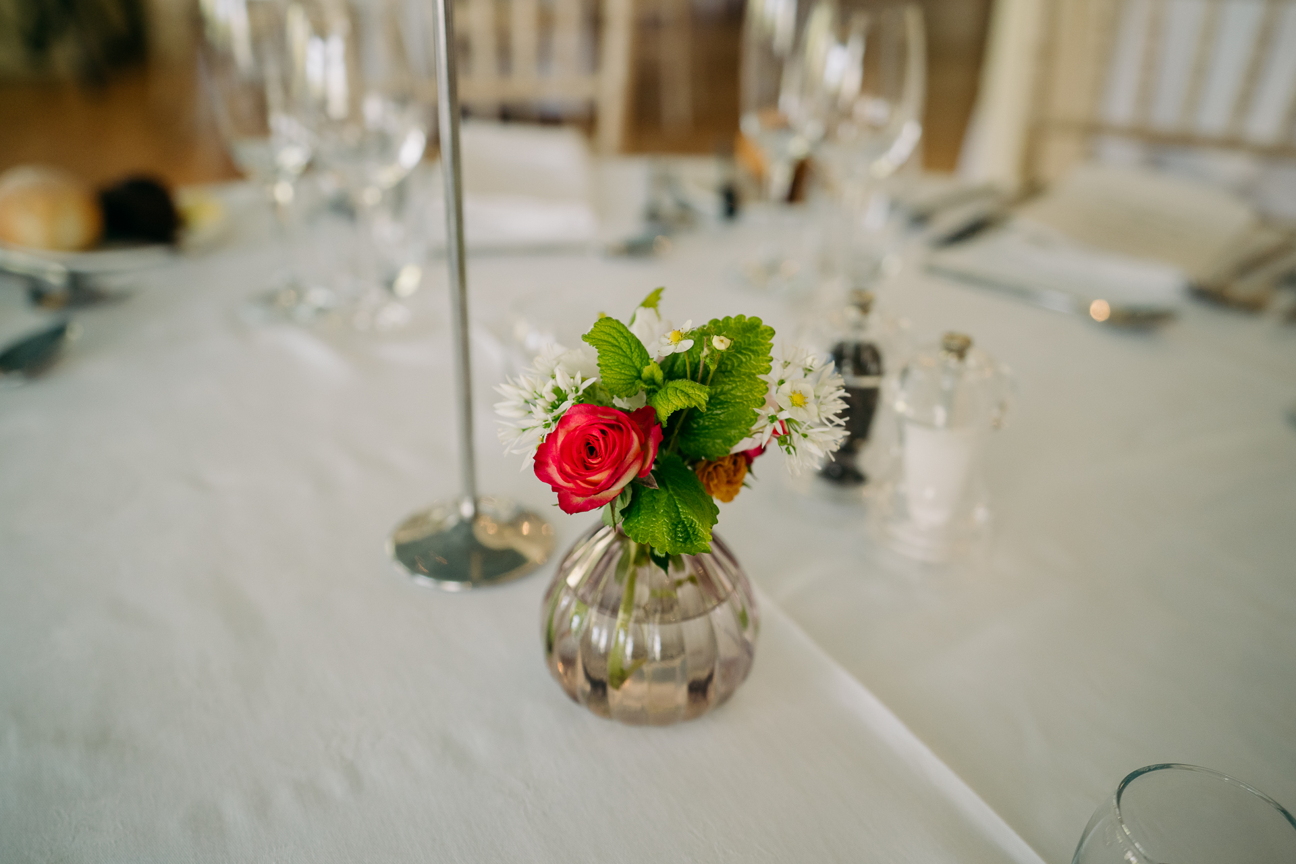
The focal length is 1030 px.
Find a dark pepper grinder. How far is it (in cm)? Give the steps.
Position in the image: (858, 387)
Endpoints: (848, 486), (866, 291)
Size in pixels = √((866 - 848)² + (486 - 291)²) = 196 px
Physical size ≈ 9.5 cm
Depth = focal length · physical size / size in pixels = 1030 · 9.5 / 196 = 49.9 cm
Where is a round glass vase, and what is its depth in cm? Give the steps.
Position in the image: (647, 628)
Endpoints: (543, 610), (753, 646)
Size in pixels = √((753 - 543)² + (646 - 610)²) = 213 px
Physical size ≈ 7.8 cm
Depth = focal length · physical size / size in pixels = 1030 · 7.8 / 213 = 37.7 cm
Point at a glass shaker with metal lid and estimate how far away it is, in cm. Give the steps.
Position in the image: (939, 451)
Endpoints: (922, 557), (960, 335)
Size in pixels = √((960 - 922)² + (557 - 335)²) = 225 px
Physical size ≈ 10.4 cm
Depth = focal length · physical size / size in pixels = 1030 · 10.4 / 225 = 47.6 cm
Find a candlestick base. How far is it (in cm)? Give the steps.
Position in the image: (470, 543)
Endpoints: (388, 549), (552, 538)
Size in pixels = √((552 - 388)² + (549 - 538)²) = 164 px
Physical size ≈ 7.5 cm
Depth = focal length · physical size / size in pixels = 1030 · 7.5 / 164 = 47.1 cm
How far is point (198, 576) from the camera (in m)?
0.453
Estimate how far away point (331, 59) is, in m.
0.610
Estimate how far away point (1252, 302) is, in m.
0.716
